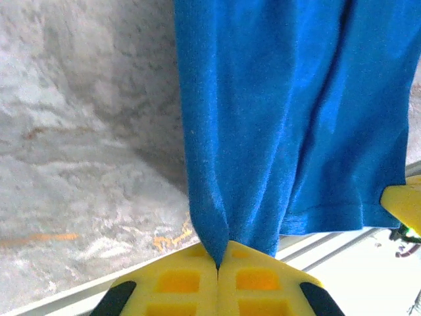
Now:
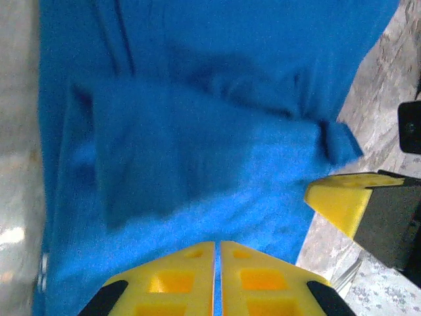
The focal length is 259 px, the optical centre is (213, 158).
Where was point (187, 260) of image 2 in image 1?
on the gripper
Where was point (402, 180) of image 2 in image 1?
out of view
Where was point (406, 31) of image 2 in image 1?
out of view
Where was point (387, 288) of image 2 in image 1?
out of view
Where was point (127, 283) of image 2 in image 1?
on the gripper
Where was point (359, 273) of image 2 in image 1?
out of view
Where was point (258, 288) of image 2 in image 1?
on the gripper
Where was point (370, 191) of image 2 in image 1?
out of view
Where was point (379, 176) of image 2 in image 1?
out of view
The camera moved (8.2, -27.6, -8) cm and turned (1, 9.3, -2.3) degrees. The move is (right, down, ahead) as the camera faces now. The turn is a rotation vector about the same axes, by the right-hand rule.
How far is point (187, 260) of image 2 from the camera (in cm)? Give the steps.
Match in image 1: it moves with the camera, so can't triangulate
Depth ~ 7.5 cm
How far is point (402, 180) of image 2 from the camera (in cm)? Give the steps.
Match in image 1: out of view, so can't triangulate
Depth ~ 18.2 cm
